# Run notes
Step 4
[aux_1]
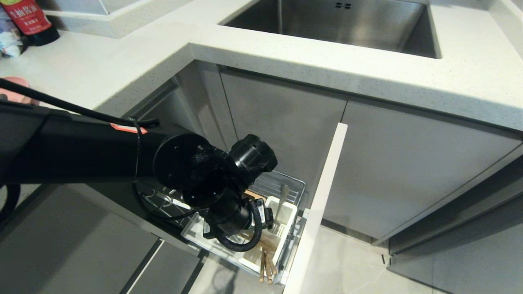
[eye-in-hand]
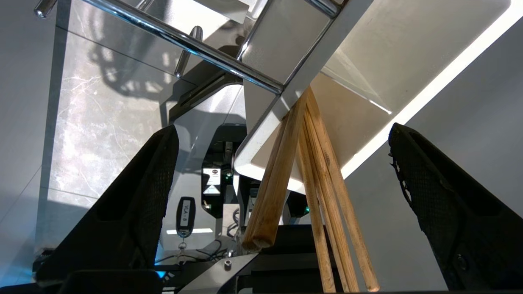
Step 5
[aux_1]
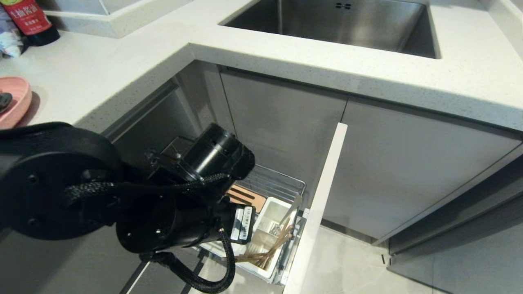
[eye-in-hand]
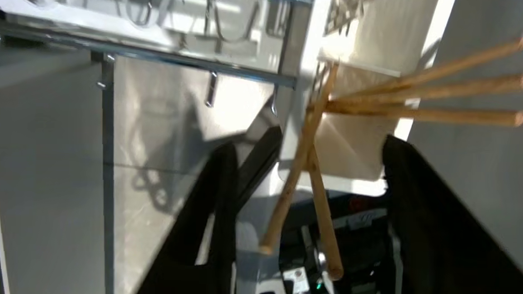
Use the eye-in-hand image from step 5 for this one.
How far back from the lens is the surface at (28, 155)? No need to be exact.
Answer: 463 mm
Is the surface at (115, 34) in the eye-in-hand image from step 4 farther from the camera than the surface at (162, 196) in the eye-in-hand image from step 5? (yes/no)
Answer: no
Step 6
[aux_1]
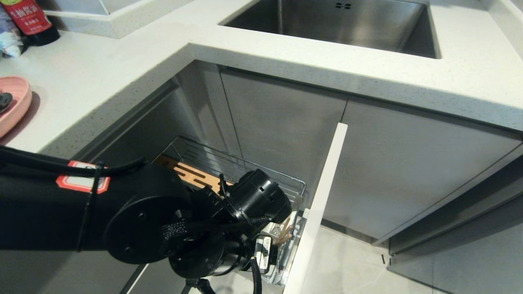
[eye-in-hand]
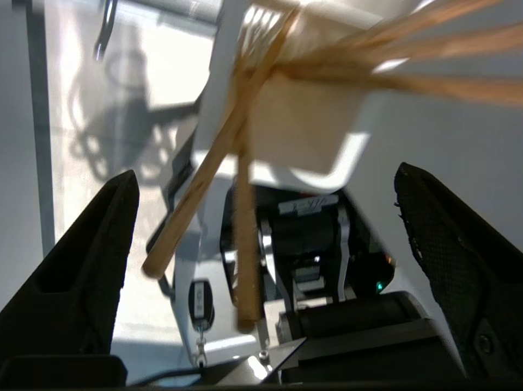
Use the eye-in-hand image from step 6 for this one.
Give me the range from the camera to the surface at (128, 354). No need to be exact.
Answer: 1091 mm
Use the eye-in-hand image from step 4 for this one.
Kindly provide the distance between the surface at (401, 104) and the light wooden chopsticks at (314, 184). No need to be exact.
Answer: 69 mm
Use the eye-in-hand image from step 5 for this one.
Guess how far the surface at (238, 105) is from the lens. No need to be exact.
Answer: 818 mm
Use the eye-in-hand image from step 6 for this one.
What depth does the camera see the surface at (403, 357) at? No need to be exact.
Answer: 316 mm
